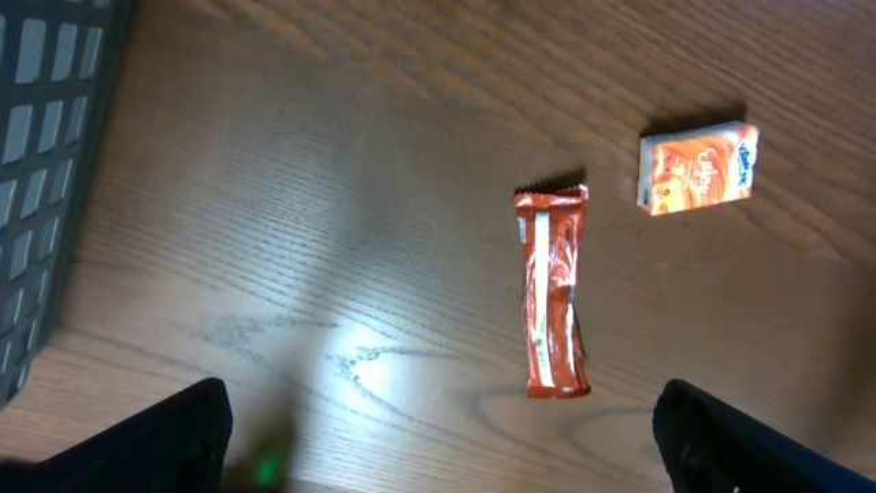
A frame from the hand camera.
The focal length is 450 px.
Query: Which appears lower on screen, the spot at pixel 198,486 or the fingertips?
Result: the spot at pixel 198,486
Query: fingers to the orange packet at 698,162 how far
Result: 28.1 centimeters
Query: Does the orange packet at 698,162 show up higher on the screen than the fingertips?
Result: yes
